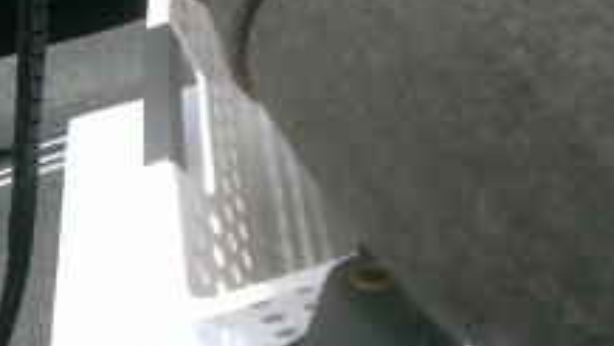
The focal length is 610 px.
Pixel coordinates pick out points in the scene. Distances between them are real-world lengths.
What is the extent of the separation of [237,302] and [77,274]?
154mm

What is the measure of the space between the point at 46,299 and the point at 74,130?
0.870 meters

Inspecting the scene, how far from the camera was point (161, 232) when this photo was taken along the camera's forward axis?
0.216m

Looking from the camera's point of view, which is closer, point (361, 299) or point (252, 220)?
point (361, 299)

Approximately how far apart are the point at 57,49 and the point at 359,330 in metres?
1.649

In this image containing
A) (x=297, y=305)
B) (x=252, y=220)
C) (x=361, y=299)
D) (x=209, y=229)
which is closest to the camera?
(x=361, y=299)

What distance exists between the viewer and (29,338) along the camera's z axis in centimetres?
112.2

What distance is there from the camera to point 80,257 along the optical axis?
1.056 feet

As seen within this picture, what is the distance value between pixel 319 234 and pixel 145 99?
104 mm

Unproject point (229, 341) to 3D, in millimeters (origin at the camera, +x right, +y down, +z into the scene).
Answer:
(-32, 72, 274)

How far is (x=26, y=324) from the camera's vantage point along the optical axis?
1.137 meters

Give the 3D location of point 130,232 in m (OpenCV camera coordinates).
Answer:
(-0.085, 0.029, 0.324)

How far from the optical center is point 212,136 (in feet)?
0.934

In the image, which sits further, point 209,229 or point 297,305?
point 209,229

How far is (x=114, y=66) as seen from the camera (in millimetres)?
1485

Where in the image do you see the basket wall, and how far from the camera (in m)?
(246, 215), 0.293 m

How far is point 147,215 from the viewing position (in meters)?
0.328

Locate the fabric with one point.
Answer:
(598,127)

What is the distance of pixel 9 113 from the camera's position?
148.0cm
